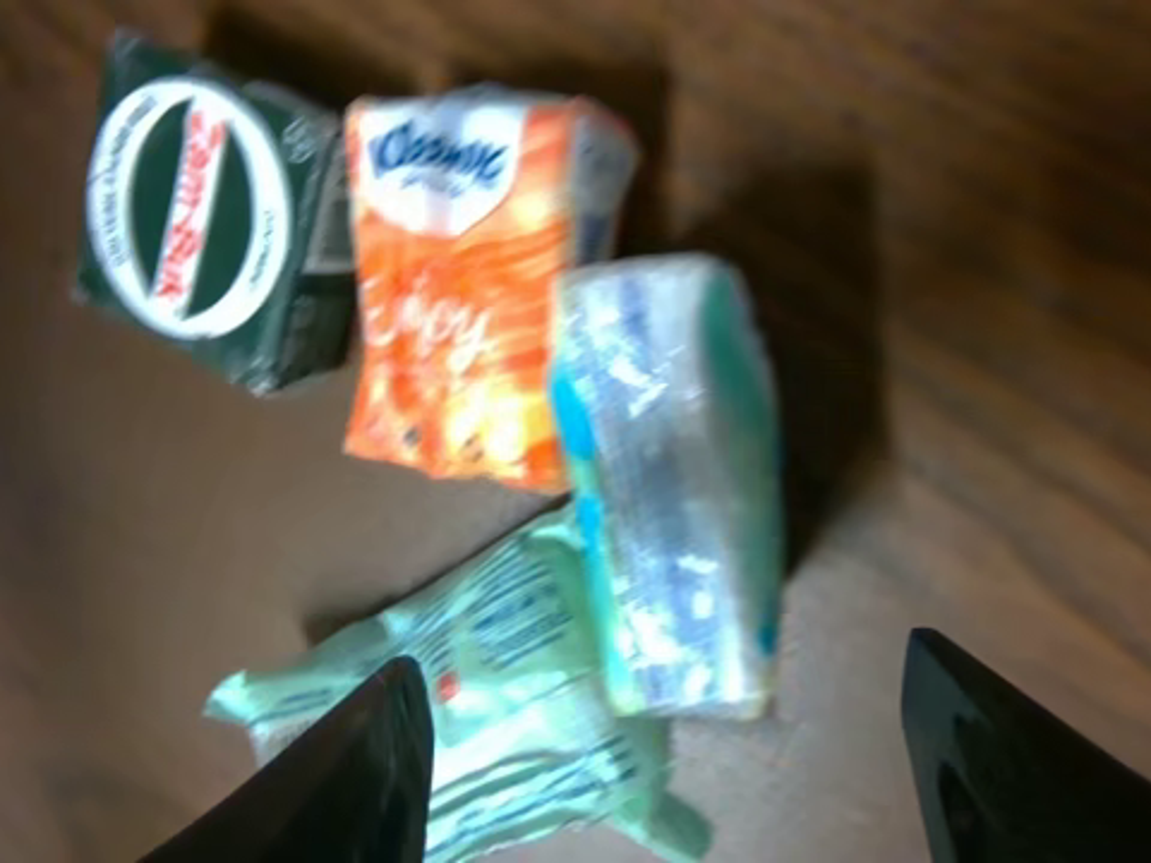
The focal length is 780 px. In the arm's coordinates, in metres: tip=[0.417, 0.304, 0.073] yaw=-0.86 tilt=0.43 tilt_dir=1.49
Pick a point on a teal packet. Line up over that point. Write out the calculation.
Teal packet: at (665, 411)
Spot straight below the gripper: (710, 615)
Gap right in the image ≈ -0.007 m
Gap up in the image ≈ 0.034 m
Image right, in the arm's axes = (cos(yaw), sin(yaw)) = (cos(-0.86), sin(-0.86)) = (0.652, -0.758)
Image up, in the arm's axes = (-sin(yaw), cos(yaw)) = (0.758, 0.652)
Move = gap right × image right + gap up × image up = -0.007 × (0.652, -0.758) + 0.034 × (0.758, 0.652) = (0.021, 0.027) m
Goal = tip + move = (0.417, 0.304) + (0.021, 0.027) = (0.438, 0.331) m
Length of the move = √(0.021² + 0.027²) = 0.034 m
Lined up before moving (within 0.02 m)? 0.034 ≥ 0.02, so no
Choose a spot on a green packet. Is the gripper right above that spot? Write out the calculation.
Green packet: at (547, 765)
Spot straight below the gripper: (710, 615)
Gap right in the image ≈ -0.034 m
Gap up in the image ≈ -0.038 m
Image right, in the arm's axes = (cos(yaw), sin(yaw)) = (cos(-0.86), sin(-0.86)) = (0.652, -0.758)
Image up, in the arm's axes = (-sin(yaw), cos(yaw)) = (0.758, 0.652)
Move = gap right × image right + gap up × image up = -0.034 × (0.652, -0.758) + (-0.038) × (0.758, 0.652) = (-0.051, 0.001) m
Goal = tip + move = (0.417, 0.304) + (-0.051, 0.001) = (0.366, 0.305) m
Length of the move = √((-0.051)² + 0.001²) = 0.051 m
Lined up (within 0.02 m)? 0.051 ≥ 0.02, so no
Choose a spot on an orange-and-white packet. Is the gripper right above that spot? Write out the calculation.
Orange-and-white packet: at (490, 166)
Spot straight below the gripper: (710, 615)
Gap right in the image ≈ -0.045 m
Gap up in the image ≈ 0.076 m
Image right, in the arm's axes = (cos(yaw), sin(yaw)) = (cos(-0.86), sin(-0.86)) = (0.652, -0.758)
Image up, in the arm's axes = (-sin(yaw), cos(yaw)) = (0.758, 0.652)
Move = gap right × image right + gap up × image up = -0.045 × (0.652, -0.758) + 0.076 × (0.758, 0.652) = (0.028, 0.084) m
Goal = tip + move = (0.417, 0.304) + (0.028, 0.084) = (0.445, 0.388) m
Length of the move = √(0.028² + 0.084²) = 0.089 m
Lined up (within 0.02 m)? 0.089 ≥ 0.02, so no
